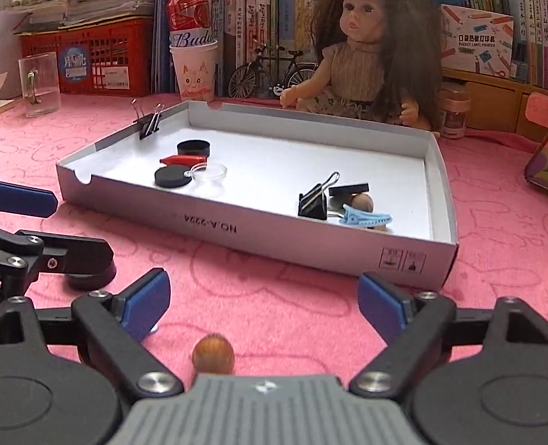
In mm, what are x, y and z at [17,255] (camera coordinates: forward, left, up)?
(129, 106, -16)

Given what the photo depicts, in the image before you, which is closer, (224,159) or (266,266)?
(266,266)

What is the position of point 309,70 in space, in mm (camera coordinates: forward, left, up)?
(559, -57, 240)

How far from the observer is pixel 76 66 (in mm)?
647

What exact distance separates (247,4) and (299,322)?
0.551 m

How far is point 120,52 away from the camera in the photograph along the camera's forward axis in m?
0.600

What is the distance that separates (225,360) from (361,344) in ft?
0.231

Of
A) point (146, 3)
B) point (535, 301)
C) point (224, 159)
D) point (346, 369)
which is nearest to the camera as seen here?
point (346, 369)

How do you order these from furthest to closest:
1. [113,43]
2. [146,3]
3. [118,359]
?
[113,43], [146,3], [118,359]

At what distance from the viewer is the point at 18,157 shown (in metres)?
0.373

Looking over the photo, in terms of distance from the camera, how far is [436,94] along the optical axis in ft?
1.437

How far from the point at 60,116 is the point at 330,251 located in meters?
0.513

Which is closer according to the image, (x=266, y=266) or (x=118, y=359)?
(x=118, y=359)

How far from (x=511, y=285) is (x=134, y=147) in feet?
1.189

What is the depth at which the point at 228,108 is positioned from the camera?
1.451 feet

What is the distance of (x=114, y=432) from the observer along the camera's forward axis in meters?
0.046

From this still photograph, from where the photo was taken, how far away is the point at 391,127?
0.391m

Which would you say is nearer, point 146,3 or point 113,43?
point 146,3

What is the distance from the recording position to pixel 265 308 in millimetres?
204

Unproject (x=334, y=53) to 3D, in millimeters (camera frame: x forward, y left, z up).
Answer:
(470, -83, 229)

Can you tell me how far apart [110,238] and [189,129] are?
237 millimetres

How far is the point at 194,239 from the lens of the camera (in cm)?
25.2

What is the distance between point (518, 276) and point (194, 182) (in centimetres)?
27.0
